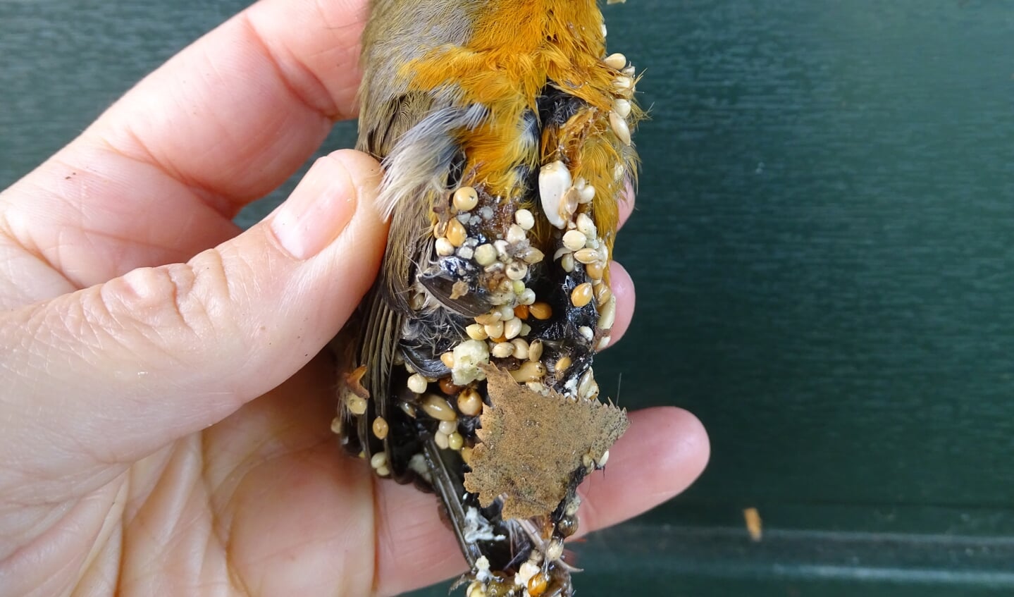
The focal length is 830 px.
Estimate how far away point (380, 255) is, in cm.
12.0
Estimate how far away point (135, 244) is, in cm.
15.6
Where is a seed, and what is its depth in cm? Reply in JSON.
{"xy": [554, 191], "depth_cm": 10.8}
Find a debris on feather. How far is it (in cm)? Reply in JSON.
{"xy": [535, 445], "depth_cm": 11.4}
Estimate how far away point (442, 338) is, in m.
0.118
